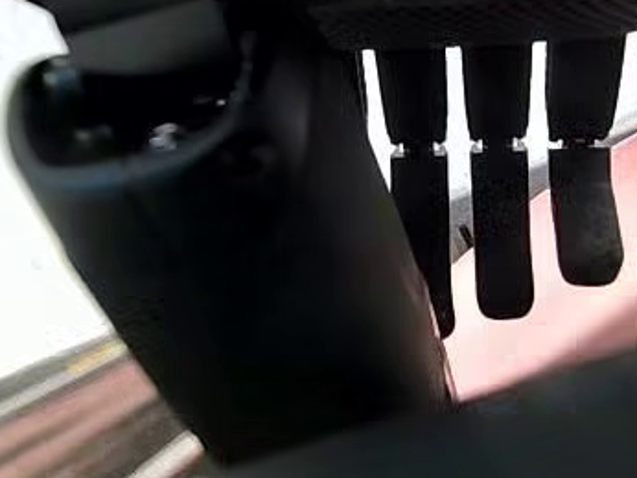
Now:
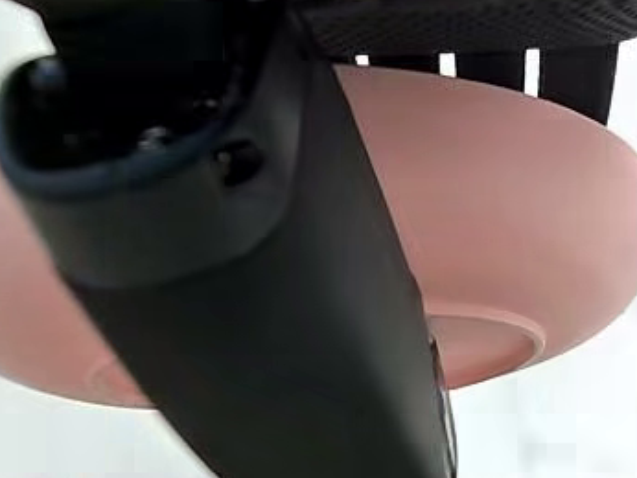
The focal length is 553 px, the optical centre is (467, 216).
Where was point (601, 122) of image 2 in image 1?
moved
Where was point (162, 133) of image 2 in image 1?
on the gripper
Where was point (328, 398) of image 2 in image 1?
on the gripper
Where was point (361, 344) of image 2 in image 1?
on the gripper
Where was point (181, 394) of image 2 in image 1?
on the gripper
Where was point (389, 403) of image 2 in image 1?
on the gripper
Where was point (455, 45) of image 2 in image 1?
on the gripper
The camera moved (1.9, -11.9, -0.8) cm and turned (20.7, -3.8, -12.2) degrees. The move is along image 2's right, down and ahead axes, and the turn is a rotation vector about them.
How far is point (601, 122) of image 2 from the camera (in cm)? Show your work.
Match in image 1: it moved, so can't triangulate
Estimated depth: about 11.9 cm
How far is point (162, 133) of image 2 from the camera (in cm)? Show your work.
Match in image 1: it moves with the camera, so can't triangulate
Estimated depth: about 5.0 cm
